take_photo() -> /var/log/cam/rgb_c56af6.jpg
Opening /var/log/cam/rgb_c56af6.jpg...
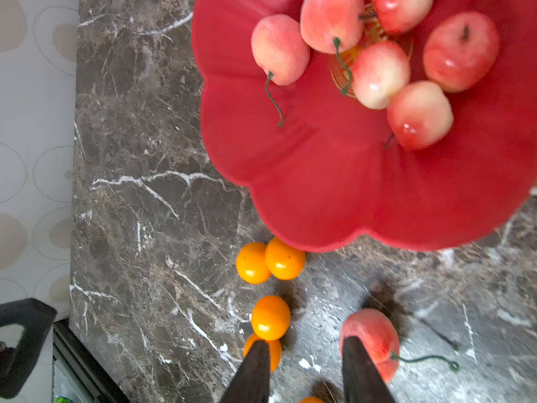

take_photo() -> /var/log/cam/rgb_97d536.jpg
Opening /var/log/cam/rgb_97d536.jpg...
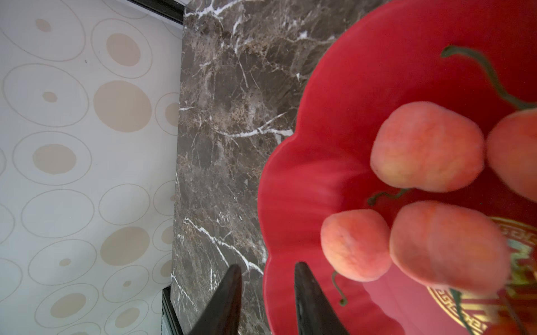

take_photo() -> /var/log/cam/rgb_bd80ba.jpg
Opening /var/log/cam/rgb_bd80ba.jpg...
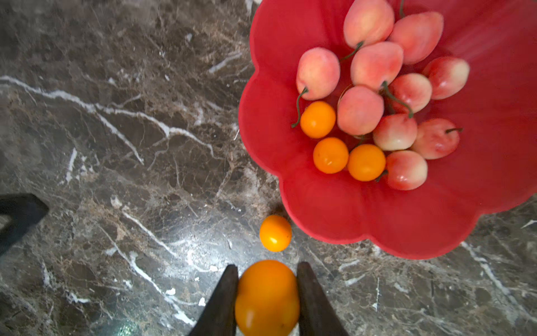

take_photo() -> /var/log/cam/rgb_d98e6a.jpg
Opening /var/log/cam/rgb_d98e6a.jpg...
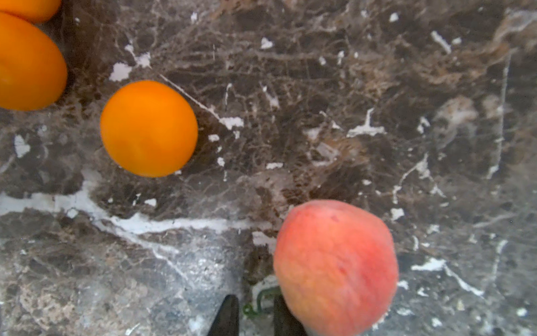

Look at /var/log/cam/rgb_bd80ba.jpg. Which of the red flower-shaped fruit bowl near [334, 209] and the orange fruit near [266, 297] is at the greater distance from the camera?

the red flower-shaped fruit bowl

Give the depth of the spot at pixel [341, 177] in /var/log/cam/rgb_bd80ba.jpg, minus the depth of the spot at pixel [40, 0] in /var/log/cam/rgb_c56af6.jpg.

-29.0 cm

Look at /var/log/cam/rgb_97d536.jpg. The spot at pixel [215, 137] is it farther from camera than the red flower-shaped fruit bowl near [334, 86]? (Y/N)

Y

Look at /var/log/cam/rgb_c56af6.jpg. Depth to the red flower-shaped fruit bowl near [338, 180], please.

18.2 cm

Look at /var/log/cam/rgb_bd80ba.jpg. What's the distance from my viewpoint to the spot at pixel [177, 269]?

22.1 cm

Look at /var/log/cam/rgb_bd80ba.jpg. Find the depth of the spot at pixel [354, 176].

18.5 cm

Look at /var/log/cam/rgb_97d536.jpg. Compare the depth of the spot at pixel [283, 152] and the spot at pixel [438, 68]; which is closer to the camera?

the spot at pixel [438, 68]

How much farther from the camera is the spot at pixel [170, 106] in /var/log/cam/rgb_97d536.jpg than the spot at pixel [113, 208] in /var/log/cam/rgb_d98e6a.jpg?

38.3 cm

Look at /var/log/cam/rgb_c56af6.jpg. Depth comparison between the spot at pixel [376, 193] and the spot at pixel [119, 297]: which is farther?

the spot at pixel [119, 297]

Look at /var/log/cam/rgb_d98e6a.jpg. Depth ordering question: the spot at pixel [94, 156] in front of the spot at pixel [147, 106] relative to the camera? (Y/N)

N

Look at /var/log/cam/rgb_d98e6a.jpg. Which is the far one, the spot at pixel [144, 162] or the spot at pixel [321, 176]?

the spot at pixel [321, 176]

